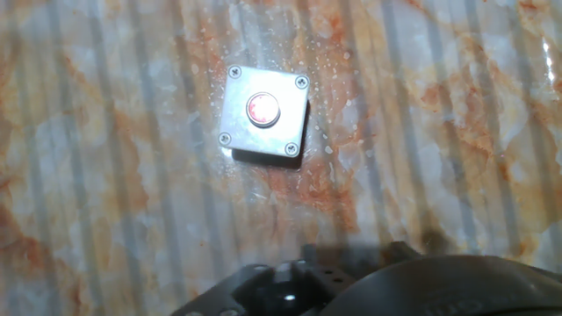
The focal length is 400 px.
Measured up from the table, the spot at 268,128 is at 3.4 inches.
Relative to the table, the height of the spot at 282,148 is 3.4 inches.
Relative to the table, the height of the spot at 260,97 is 3.6 inches.
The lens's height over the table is 17.1 inches.
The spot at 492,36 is 0.0 inches above the table.
